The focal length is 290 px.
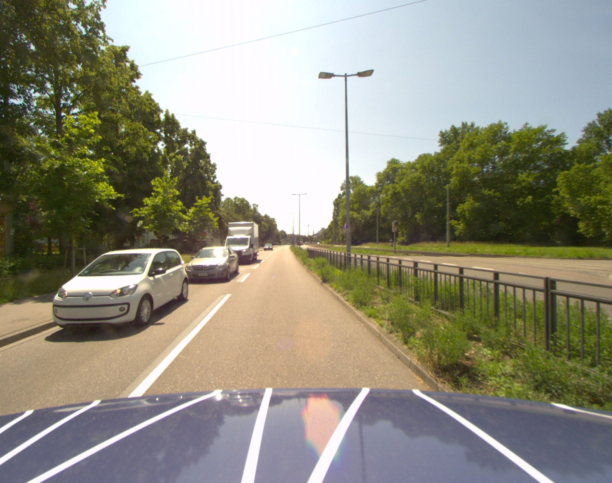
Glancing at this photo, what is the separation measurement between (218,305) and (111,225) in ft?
61.7

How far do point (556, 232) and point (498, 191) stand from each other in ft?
35.9

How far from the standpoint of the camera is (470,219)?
203 feet

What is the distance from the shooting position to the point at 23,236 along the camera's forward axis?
13.2m

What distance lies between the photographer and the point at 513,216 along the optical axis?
53478mm

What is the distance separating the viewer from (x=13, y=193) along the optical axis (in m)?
9.62

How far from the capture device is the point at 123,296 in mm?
4758

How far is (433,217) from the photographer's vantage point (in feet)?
223

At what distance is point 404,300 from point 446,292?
1.71 meters

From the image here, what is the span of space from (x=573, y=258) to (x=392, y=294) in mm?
22530

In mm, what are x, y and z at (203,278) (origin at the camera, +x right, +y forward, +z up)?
(-4092, 10817, -1442)

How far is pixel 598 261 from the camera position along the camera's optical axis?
2111 centimetres

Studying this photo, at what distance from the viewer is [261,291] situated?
9660 mm

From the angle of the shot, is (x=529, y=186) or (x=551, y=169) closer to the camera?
(x=529, y=186)

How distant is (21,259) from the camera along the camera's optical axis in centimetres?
1320

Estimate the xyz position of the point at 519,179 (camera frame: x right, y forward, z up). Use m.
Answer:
(35.23, 53.78, 10.47)

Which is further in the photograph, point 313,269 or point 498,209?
point 498,209

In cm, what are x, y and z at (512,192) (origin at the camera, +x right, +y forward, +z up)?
(3616, 5681, 866)

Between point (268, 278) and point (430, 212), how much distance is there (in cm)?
5741

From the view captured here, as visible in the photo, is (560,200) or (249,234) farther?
(560,200)

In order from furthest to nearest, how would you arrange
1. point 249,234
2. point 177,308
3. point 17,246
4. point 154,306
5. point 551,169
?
point 551,169 → point 249,234 → point 17,246 → point 177,308 → point 154,306

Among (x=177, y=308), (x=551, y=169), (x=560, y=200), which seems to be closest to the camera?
(x=177, y=308)

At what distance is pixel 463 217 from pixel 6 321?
63.3m
